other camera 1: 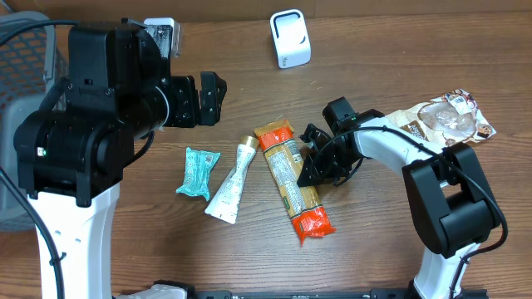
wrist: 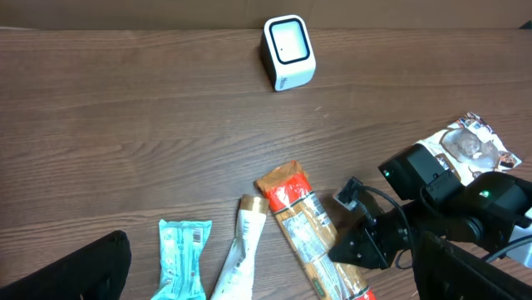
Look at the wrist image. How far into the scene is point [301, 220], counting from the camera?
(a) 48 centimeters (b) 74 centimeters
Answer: a
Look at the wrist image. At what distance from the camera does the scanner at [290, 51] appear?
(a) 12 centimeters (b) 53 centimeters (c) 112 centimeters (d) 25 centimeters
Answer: b
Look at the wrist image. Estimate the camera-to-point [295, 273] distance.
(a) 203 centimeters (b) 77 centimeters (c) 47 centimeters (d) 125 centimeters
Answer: c
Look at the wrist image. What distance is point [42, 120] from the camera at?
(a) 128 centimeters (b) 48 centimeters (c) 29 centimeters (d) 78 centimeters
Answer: b
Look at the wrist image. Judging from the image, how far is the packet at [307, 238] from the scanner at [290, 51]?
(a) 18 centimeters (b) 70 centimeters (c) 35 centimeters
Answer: c
